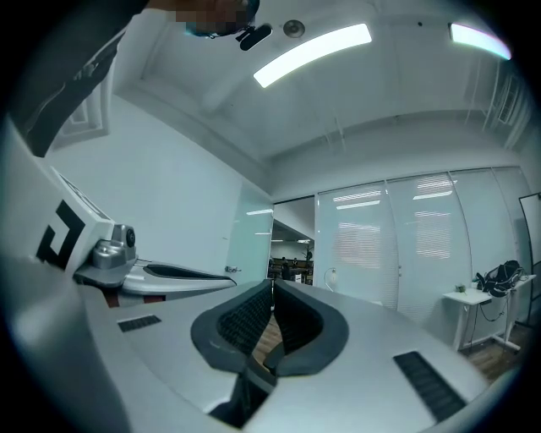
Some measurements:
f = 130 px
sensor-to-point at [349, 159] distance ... 1.81 m
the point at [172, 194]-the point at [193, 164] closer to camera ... The point at [172, 194]
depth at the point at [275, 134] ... 2.17 m
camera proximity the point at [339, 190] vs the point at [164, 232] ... The point at [164, 232]
